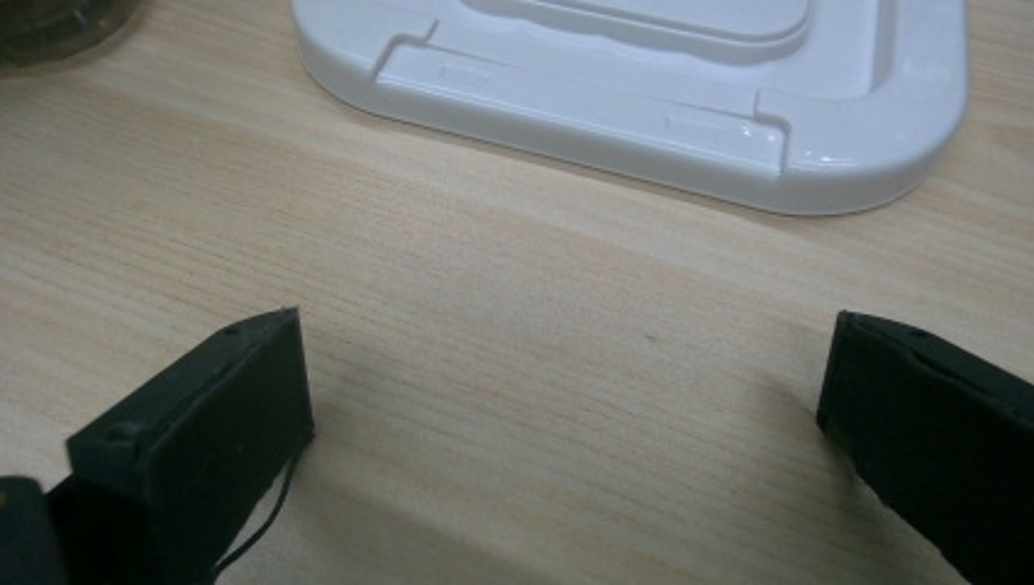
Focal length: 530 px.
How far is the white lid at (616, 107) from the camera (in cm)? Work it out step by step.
Actual size ≈ 13.8 cm
Edge pixels: (359, 107), (964, 107)
Size in pixels = 964 - 359 = 605 px
Distance = focal length * actual size / size in pixels = 530 * 13.8 / 605 = 12.1 cm
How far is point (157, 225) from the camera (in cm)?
11.6
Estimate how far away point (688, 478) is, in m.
0.09
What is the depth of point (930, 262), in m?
0.11
